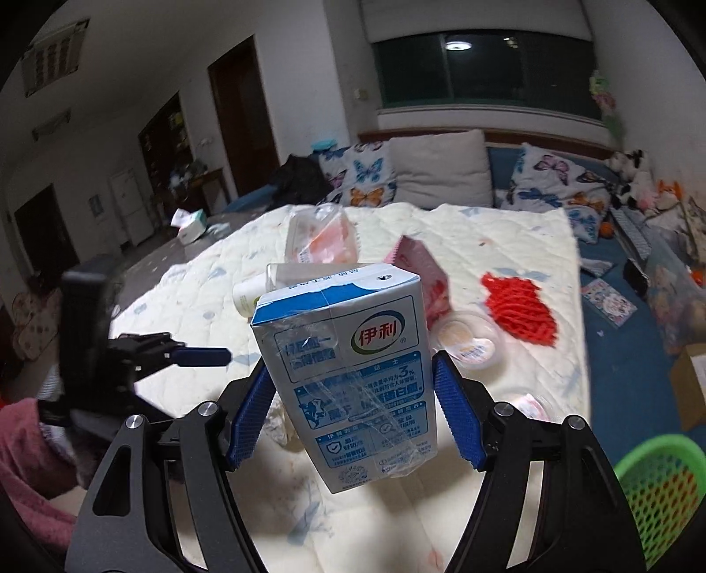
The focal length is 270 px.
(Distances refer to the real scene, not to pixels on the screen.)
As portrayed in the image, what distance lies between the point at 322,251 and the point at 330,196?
1552 mm

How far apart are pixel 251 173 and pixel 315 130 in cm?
108.8

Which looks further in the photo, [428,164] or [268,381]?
[428,164]

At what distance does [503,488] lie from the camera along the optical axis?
42mm

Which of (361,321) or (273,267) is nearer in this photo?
(361,321)

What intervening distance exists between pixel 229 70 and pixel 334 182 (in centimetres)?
202.3

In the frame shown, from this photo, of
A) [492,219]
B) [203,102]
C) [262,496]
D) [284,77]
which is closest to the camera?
[262,496]

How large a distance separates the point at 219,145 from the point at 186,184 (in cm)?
57.8

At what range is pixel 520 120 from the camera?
1.546 m

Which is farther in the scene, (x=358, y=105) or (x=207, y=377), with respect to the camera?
(x=358, y=105)

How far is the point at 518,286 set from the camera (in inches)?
9.58

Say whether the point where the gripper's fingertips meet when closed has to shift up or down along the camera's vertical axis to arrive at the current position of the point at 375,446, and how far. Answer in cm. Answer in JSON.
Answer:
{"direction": "down", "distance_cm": 3.4}

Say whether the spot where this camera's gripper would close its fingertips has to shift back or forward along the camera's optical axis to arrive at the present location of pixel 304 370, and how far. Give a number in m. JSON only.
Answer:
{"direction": "back", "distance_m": 0.038}

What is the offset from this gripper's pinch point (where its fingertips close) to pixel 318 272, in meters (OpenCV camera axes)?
(-0.040, -0.049, 0.160)

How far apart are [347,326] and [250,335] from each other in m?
0.276

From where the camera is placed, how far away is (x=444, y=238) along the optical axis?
46.3 centimetres

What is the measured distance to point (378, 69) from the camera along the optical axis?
1976 millimetres

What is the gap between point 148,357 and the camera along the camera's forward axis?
0.163 m

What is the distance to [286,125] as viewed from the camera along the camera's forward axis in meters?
2.016

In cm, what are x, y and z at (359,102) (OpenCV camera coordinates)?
(3.8, -149.9, 188.6)

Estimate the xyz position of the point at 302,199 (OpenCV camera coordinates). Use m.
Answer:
(-0.378, -0.598, 1.848)

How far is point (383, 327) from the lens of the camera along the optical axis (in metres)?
0.097

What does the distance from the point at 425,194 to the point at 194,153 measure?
3.031 m

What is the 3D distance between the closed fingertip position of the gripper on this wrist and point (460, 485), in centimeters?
13.6

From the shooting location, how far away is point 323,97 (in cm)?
172.8

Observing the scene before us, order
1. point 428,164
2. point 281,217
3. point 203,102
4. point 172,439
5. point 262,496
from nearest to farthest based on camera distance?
1. point 172,439
2. point 262,496
3. point 281,217
4. point 428,164
5. point 203,102

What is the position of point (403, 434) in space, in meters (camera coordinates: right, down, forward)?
(0.021, 0.066, 0.105)
